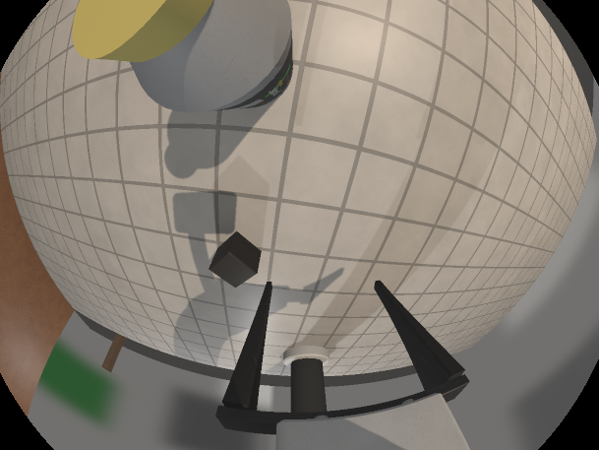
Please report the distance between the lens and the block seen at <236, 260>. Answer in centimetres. About 16.9 cm from the camera.
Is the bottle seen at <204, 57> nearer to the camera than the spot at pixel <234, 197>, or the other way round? The bottle seen at <204, 57>.
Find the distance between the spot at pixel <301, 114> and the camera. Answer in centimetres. Depth: 13.8 cm.
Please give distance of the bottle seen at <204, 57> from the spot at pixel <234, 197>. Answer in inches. About 5.7 in apart.
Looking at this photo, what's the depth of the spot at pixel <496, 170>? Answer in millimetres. I'd say 157 mm.
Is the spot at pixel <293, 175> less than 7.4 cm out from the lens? No
